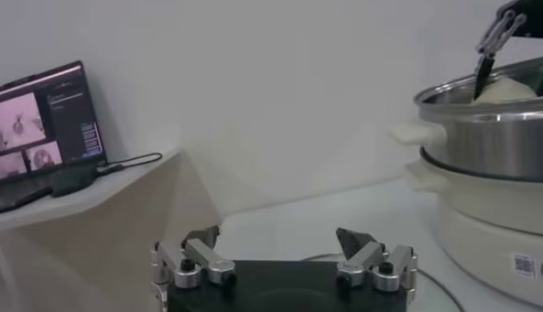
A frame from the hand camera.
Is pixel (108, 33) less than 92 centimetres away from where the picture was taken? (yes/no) yes
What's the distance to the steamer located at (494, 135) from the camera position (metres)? 0.285
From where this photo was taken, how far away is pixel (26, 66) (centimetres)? 76.0
